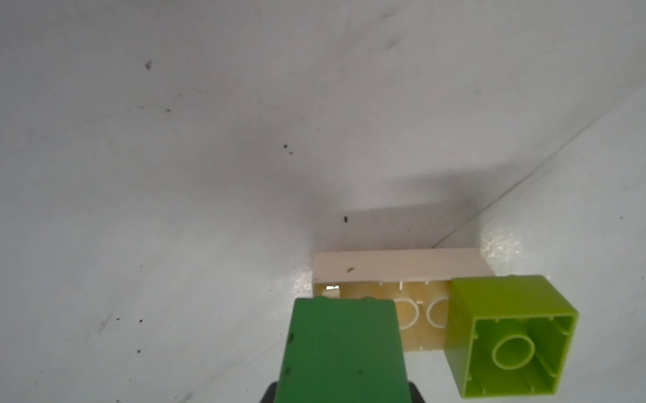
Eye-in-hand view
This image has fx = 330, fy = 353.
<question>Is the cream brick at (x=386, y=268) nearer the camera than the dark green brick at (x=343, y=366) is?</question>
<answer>No</answer>
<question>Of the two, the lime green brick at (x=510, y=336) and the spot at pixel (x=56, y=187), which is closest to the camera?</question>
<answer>lime green brick at (x=510, y=336)</answer>
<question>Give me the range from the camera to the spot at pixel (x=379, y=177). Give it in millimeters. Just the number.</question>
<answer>121</answer>
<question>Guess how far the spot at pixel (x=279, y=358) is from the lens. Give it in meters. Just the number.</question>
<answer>0.152</answer>
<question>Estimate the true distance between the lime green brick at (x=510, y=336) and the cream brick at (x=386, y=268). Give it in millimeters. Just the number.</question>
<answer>43</answer>
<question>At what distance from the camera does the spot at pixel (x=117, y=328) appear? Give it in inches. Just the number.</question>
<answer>5.9</answer>
